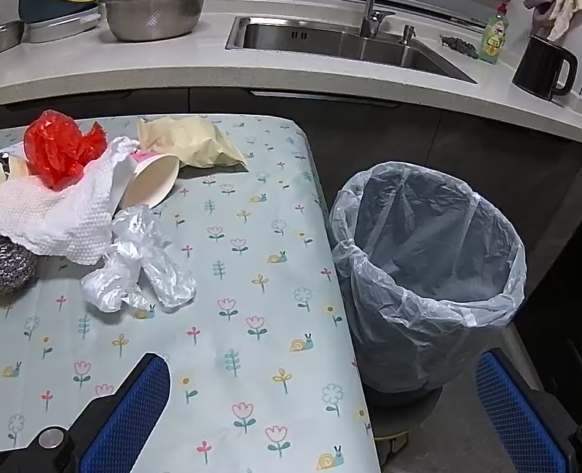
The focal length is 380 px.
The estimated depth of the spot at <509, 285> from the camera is 38.3 centimeters.
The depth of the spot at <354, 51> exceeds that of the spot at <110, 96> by 42.6 centimeters.
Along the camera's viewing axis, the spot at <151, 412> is 9.8 centimeters out.
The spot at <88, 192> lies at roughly 31.5 centimeters from the camera.
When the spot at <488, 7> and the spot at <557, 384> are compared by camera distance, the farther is the spot at <488, 7>.
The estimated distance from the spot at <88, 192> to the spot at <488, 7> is 141.4 centimeters.
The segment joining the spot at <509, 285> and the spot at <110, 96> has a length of 70.2 centimeters.
